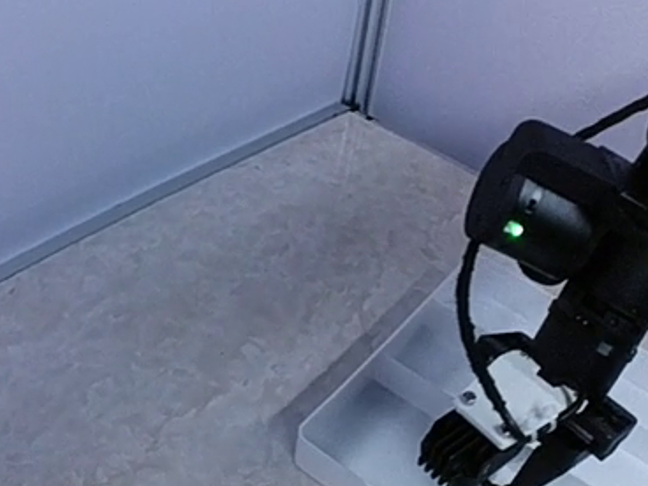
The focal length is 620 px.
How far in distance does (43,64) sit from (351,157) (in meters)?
0.38

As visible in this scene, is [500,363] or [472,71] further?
[472,71]

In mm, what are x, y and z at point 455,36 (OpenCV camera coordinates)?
(172, -266, 765)

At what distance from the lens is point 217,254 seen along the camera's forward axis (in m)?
0.56

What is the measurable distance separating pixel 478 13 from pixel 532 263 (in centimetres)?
52.1

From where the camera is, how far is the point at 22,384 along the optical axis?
417mm

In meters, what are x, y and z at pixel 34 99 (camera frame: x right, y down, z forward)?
(-0.246, -0.125, 0.483)

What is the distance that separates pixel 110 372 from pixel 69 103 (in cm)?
24.7

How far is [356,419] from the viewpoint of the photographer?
1.455ft

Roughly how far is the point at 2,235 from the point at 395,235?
383 mm

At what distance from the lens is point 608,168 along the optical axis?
0.29m

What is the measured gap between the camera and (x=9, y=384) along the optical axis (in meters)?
0.41

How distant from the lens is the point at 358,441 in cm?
42.9

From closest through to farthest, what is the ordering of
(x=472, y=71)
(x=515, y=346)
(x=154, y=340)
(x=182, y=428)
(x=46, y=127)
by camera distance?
(x=515, y=346)
(x=182, y=428)
(x=154, y=340)
(x=46, y=127)
(x=472, y=71)

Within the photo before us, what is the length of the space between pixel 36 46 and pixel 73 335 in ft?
0.79

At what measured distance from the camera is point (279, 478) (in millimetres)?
398

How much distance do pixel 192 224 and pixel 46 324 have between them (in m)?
0.18

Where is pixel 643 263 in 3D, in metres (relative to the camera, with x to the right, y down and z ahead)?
(0.166, 0.010, 0.294)

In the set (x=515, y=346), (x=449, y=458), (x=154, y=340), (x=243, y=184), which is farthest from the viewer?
(x=243, y=184)

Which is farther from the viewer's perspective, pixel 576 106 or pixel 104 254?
pixel 576 106

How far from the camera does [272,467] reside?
0.40 m

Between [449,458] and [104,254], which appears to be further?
[104,254]

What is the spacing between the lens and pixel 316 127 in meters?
0.78
